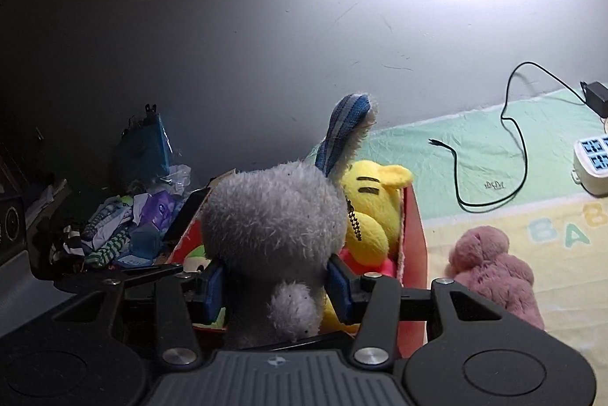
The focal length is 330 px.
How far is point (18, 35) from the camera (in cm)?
104.0
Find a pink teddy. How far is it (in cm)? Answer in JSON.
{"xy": [481, 264], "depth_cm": 28.1}
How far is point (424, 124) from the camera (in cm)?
63.9
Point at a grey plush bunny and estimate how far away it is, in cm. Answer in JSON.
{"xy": [274, 225], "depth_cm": 12.1}
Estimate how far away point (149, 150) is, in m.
0.96
